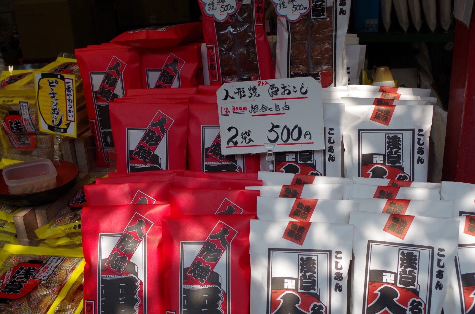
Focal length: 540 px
**Work out how long the price tag sign near 271,116 is.**
16.7 cm

**Work out how long the red snack package near 105,88 is.**
23.7 cm

**Compare the depth of the red snack package near 105,88 and the price tag sign near 271,116. Which is farther?**
the red snack package

**which is deeper the yellow snack package near 61,225 or the white snack package near 305,209**
the yellow snack package

**The white snack package near 305,209 is how far from the yellow snack package near 61,225?**
45.6 cm

